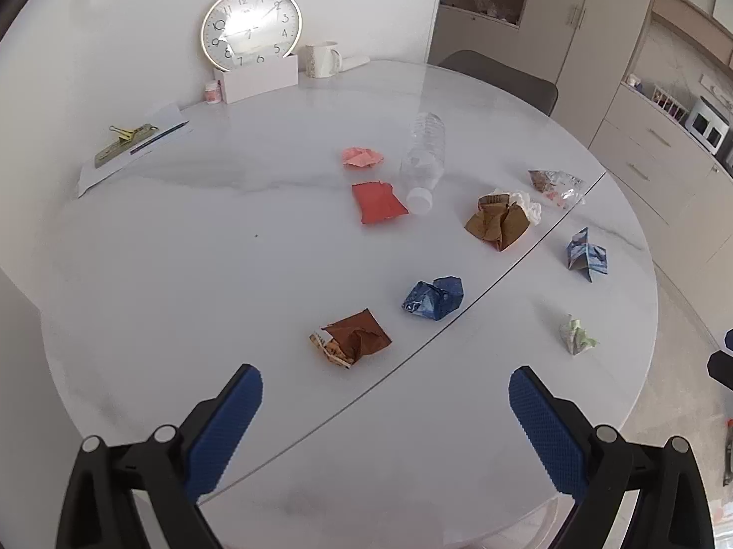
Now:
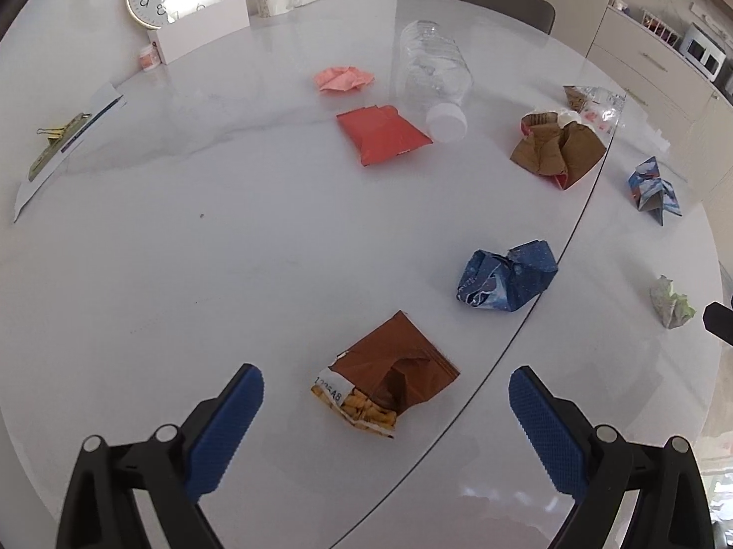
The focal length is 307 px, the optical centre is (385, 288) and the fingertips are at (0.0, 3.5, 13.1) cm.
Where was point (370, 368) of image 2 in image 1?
[343, 330]
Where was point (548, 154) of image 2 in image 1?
[492, 225]
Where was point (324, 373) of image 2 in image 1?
[318, 330]
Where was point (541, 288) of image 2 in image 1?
[456, 307]
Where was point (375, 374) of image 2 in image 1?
[345, 333]
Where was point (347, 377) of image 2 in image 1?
[330, 332]
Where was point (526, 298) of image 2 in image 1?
[446, 312]
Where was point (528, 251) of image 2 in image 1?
[445, 282]
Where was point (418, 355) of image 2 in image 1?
[372, 331]
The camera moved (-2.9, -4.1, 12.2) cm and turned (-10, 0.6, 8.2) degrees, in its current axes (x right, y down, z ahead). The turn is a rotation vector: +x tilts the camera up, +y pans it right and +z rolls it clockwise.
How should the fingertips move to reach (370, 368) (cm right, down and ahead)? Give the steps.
Same point in image 1: (343, 330)
Lens distortion: small
Corrected for the turn = (343, 330) rotated by (10, -0.6, -8.2) degrees = (343, 282)
Parallax in y = 282 - 368 = -86 px
Pixels from centre = 282 - 288 = -6 px
Depth = (focal length * move down - pixels from centre * move ahead) / parallax = (307 * (-4.1) - (-6) * 12.2) / (-86) = (-1258.7 - (-73.2)) / (-86) = -1185.5 / (-86) = 13.8 cm
Right of the camera = (x - centre x) * depth / focal length = (370 - 385) * 13.8 / 307 = -0.7 cm
Down from the camera = (y - centre y) * depth / focal length = (368 - 288) * 13.8 / 307 = 3.6 cm
From the fingertips = (right, down, depth) - fingertips = (-0.7, 3.6, 13.8) - (0.0, 3.5, 13.1) = (-0.7, 0.1, 0.7) cm
Between the fingers? maybe
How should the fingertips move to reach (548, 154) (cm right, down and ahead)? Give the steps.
Same point in image 1: (492, 225)
Lens distortion: too large to triangulate
Depth ≈ 22.1 cm
Right of the camera ≈ 14.2 cm
Down from the camera ≈ -11.6 cm
From the fingertips = (right, down, depth) - fingertips = (14.2, -11.6, 22.1) - (0.0, 3.5, 13.1) = (14.2, -15.1, 9.0) cm
Between the fingers? no
